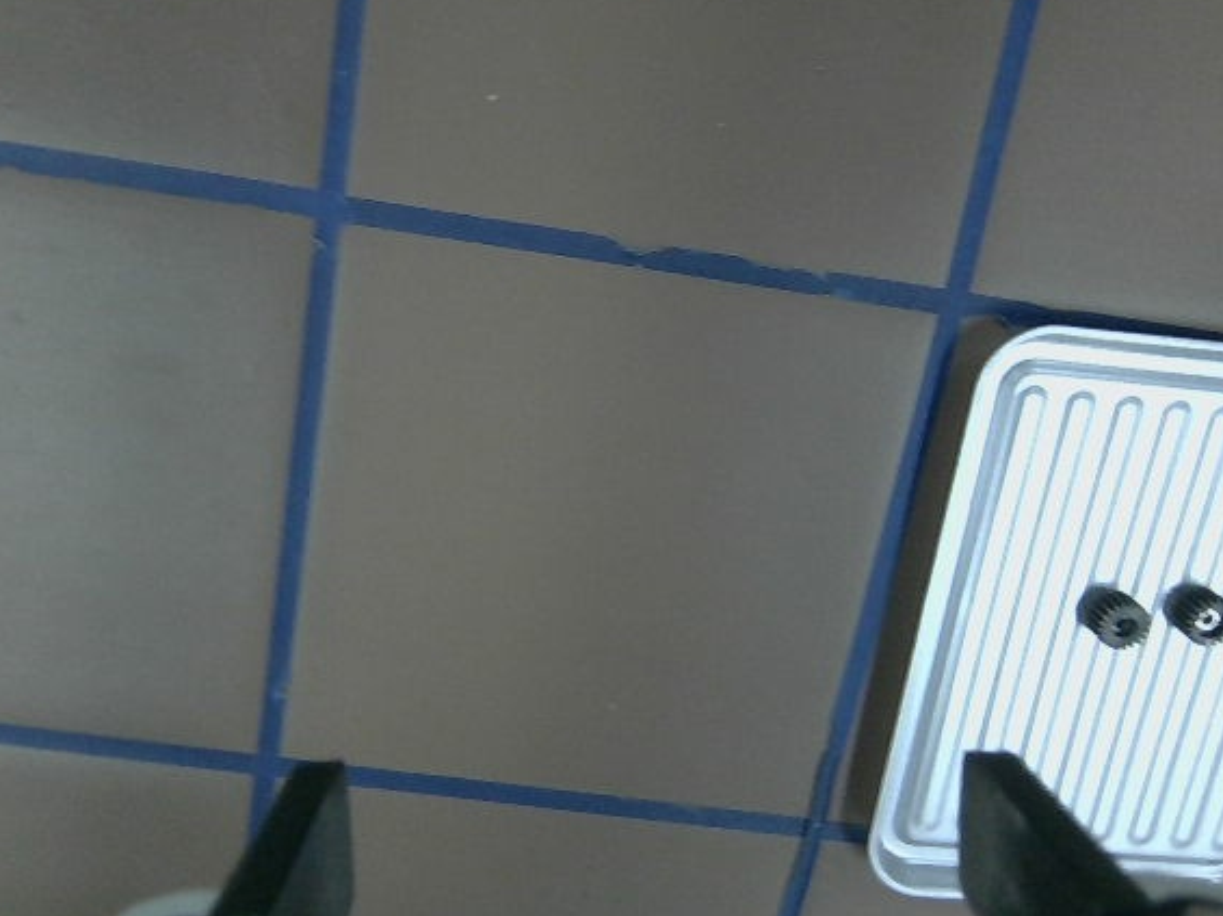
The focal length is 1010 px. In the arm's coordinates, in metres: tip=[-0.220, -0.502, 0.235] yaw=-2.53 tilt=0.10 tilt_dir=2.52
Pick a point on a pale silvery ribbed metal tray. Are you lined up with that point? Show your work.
Pale silvery ribbed metal tray: at (1111, 455)
Going straight down, the gripper lands at: (584, 439)
Error right in the picture ≈ 0.213 m
Error up in the picture ≈ -0.013 m
Picture right, in the arm's axes = (cos(yaw), sin(yaw)) = (cos(-2.53), sin(-2.53)) = (-0.819, -0.574)
Picture up, in the arm's axes = (-sin(yaw), cos(yaw)) = (0.574, -0.819)
Move = error right * picture right + error up * picture up = 0.213 * (-0.819, -0.574) + (-0.013) * (0.574, -0.819) = (-0.182, -0.112) m
New position = tip + move = (-0.220, -0.502) + (-0.182, -0.112) = (-0.402, -0.614) m
Distance to move = sqrt((-0.182)^2 + (-0.112)^2) = 0.214 m
Lined up (within 0.02 m)? 0.214 >= 0.02, so no
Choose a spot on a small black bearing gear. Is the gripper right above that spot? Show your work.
Small black bearing gear: at (1111, 611)
Going straight down, the gripper lands at: (584, 439)
Error right in the picture ≈ 0.215 m
Error up in the picture ≈ -0.077 m
Picture right, in the arm's axes = (cos(yaw), sin(yaw)) = (cos(-2.53), sin(-2.53)) = (-0.819, -0.574)
Picture up, in the arm's axes = (-sin(yaw), cos(yaw)) = (0.574, -0.819)
Move = error right * picture right + error up * picture up = 0.215 * (-0.819, -0.574) + (-0.077) * (0.574, -0.819) = (-0.220, -0.060) m
New position = tip + move = (-0.220, -0.502) + (-0.220, -0.060) = (-0.440, -0.562) m
Distance to move = sqrt((-0.220)^2 + (-0.060)^2) = 0.228 m
Lined up (within 0.02 m)? 0.228 >= 0.02, so no
